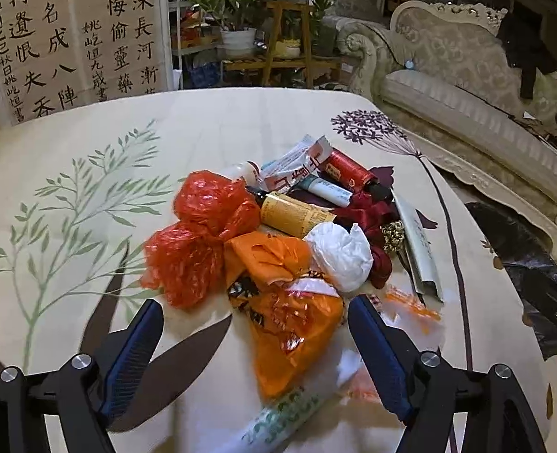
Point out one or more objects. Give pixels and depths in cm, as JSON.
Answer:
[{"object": "cream tabletop", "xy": [76, 140], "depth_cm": 28.0}]

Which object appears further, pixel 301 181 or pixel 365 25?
pixel 365 25

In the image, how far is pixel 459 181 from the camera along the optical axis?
4.703 feet

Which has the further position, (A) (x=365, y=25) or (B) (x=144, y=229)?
(A) (x=365, y=25)

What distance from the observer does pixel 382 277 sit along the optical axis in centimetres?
16.1

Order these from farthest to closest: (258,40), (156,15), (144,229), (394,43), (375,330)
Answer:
(394,43) > (258,40) > (156,15) > (144,229) > (375,330)

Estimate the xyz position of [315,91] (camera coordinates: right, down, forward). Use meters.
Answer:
(0.063, -0.220, 0.421)

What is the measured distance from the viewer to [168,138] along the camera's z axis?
0.928 ft

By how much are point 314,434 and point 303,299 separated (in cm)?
6.9

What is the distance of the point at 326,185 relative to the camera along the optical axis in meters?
0.225

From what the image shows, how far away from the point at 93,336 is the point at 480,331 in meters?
0.245

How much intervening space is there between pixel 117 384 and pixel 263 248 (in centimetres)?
8.8

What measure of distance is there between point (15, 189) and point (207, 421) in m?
0.304

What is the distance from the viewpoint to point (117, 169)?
238 millimetres

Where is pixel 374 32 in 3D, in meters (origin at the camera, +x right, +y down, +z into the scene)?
(0.554, -1.061, 1.227)

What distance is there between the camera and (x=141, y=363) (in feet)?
0.269

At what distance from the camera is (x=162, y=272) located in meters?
0.135

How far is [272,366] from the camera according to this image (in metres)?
0.111
